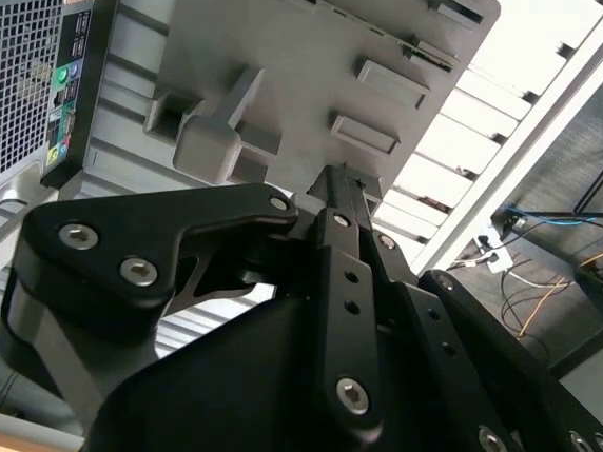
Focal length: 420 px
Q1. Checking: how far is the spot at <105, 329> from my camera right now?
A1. 7.2 centimetres

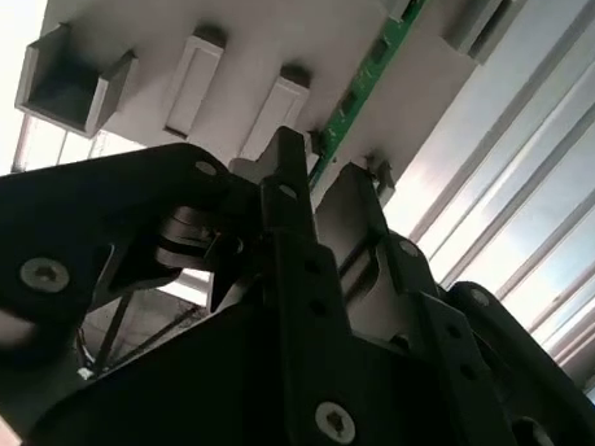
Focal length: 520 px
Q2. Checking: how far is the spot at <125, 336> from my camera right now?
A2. 152.8 centimetres

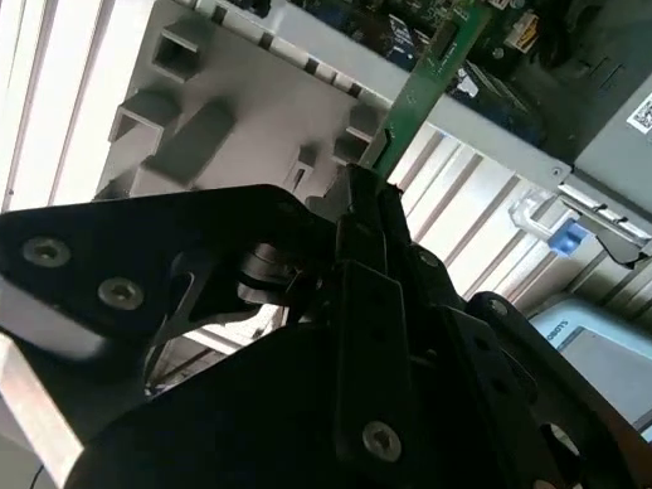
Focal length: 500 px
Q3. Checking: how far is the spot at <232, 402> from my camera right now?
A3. 7.0 centimetres

